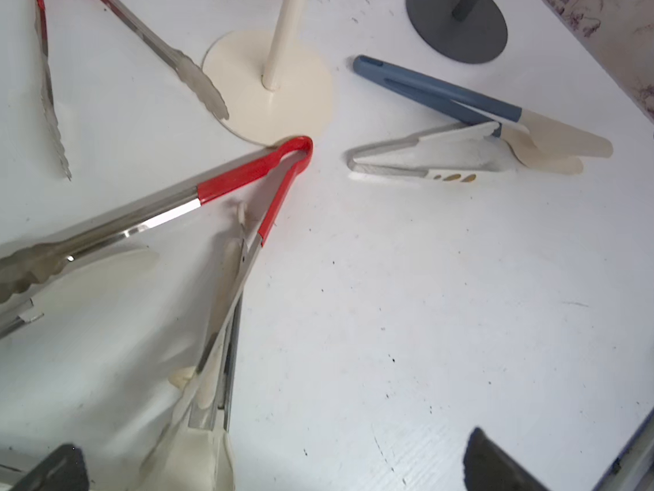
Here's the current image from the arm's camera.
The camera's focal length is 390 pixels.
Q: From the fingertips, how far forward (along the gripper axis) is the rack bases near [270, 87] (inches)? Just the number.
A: 13.9
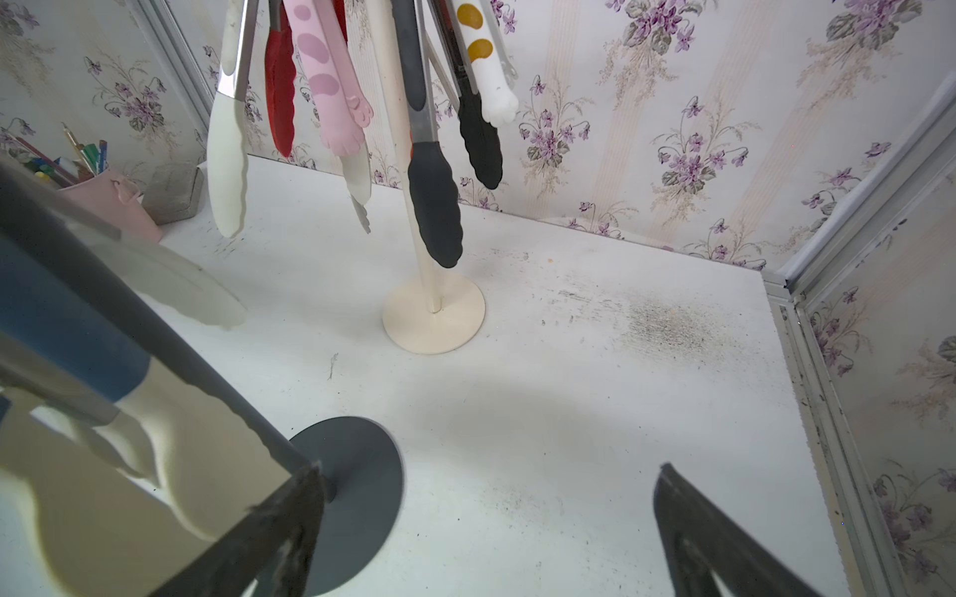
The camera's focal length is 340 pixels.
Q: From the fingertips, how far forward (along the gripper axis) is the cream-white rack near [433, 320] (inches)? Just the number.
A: 12.7
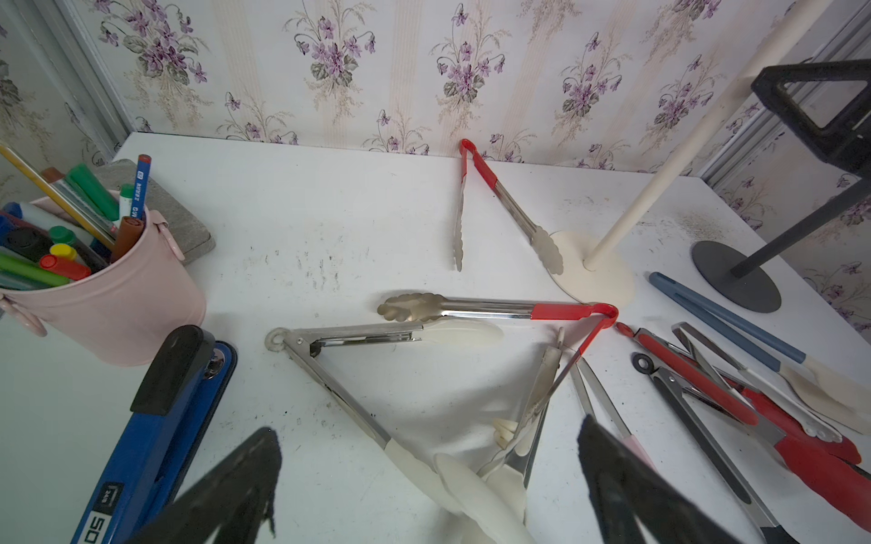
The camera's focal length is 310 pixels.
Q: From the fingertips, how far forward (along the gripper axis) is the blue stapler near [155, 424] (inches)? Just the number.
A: 3.2
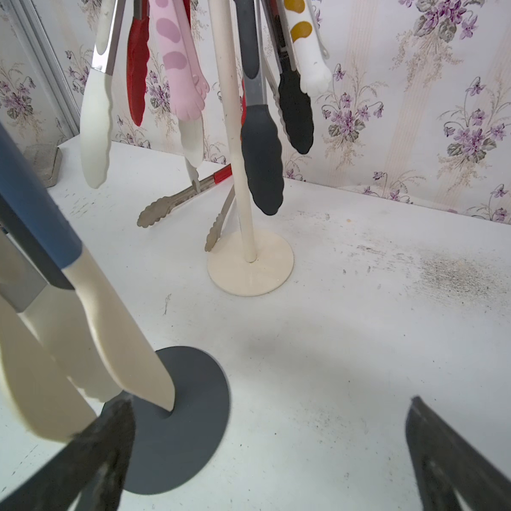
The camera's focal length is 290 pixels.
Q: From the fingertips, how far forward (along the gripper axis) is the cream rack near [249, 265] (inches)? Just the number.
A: 13.3
